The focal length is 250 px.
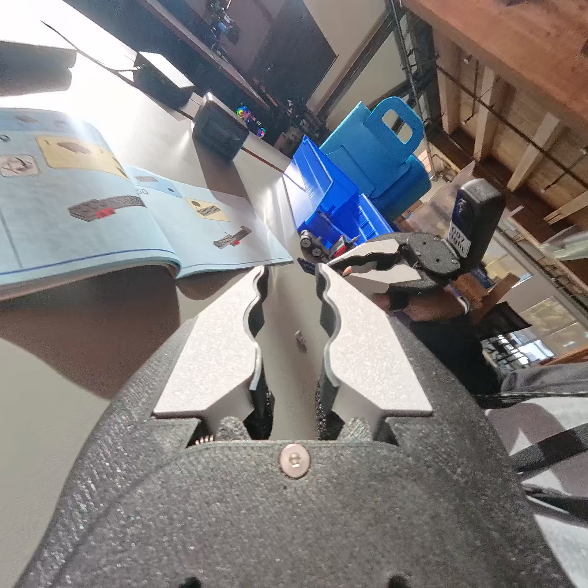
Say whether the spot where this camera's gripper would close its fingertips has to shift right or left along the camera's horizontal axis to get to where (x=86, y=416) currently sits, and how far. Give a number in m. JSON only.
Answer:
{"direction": "left", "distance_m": 0.093}

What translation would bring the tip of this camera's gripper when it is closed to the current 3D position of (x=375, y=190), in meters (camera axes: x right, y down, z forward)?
(0.251, -0.301, 0.603)

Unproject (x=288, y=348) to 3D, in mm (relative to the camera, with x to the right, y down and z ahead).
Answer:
(-5, 52, 233)

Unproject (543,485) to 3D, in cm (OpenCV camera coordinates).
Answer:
(20.9, 16.0, 20.6)

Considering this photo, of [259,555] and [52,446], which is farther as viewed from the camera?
[52,446]

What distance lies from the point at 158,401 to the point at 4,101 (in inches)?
10.94

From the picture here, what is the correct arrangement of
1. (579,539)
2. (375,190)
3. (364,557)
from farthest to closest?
(375,190) > (579,539) > (364,557)

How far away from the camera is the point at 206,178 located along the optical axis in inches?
13.19

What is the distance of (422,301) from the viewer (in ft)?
1.068

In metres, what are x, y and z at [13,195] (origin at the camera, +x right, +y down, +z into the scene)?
(-0.152, -0.053, 0.133)

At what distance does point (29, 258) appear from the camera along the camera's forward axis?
0.406ft

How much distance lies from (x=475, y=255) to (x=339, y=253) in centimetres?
18.7

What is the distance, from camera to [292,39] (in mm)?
3428

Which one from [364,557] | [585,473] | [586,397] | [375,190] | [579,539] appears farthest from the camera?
[375,190]

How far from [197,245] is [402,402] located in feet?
0.704

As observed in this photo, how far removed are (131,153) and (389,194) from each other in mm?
693

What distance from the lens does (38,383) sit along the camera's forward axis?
0.349ft

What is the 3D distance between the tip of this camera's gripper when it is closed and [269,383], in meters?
0.097

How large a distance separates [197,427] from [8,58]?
0.337m

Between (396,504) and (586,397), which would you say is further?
(586,397)

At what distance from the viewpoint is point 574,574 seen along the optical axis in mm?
142

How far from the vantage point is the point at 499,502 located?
1.88 inches

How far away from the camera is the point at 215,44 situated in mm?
1977

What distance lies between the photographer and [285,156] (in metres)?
0.815

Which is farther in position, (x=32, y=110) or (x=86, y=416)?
(x=32, y=110)

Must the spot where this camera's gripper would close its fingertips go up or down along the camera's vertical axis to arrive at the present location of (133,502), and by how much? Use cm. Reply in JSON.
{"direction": "down", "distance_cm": 5.4}

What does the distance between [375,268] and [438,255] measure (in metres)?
0.073
